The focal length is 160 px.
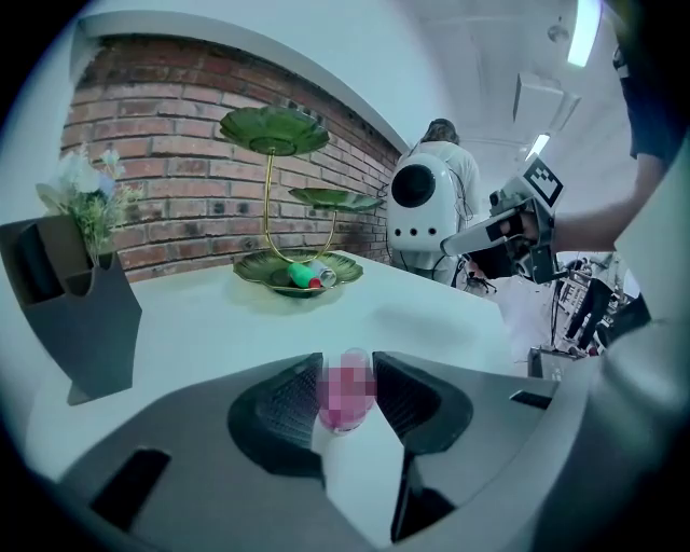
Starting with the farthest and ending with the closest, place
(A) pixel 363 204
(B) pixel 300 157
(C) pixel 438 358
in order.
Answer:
(B) pixel 300 157, (A) pixel 363 204, (C) pixel 438 358

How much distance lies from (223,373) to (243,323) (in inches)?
3.14

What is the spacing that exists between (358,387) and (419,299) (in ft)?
0.965

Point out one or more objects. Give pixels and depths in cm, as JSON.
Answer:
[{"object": "tiered leaf-dish stand", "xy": [267, 171], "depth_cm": 21.6}]

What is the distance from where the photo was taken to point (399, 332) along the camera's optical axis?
0.220 metres

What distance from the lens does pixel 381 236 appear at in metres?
1.188

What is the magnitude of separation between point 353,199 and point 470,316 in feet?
1.064

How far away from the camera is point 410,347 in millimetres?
192

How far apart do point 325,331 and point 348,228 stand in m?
0.748

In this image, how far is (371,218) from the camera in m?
1.020

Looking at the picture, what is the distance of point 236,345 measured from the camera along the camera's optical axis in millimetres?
157

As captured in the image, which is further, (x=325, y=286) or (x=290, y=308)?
(x=325, y=286)

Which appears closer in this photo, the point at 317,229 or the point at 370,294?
the point at 370,294

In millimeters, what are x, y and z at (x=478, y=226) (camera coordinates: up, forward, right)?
(58, 159, 158)

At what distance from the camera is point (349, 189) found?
2.595 ft

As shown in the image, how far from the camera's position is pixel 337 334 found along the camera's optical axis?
204 mm

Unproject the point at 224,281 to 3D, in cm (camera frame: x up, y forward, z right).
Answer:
(-1.3, 29.1, -25.1)

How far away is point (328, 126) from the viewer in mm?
564
